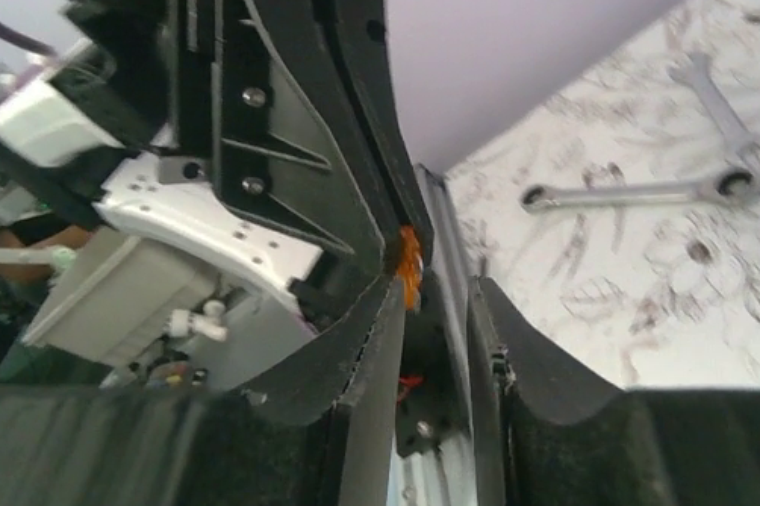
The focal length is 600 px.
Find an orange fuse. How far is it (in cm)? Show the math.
Location: (406, 262)
Opposite edges: (408, 224), (408, 309)
Apparent size = 309 - 224 = 85 px
Physical size ~ 2.3 cm
Depth = focal length * physical size / apparent size = 600 * 2.3 / 85 = 16.2 cm
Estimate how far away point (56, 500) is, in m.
0.031
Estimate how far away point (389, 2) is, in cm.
68.8
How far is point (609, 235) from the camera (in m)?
0.527
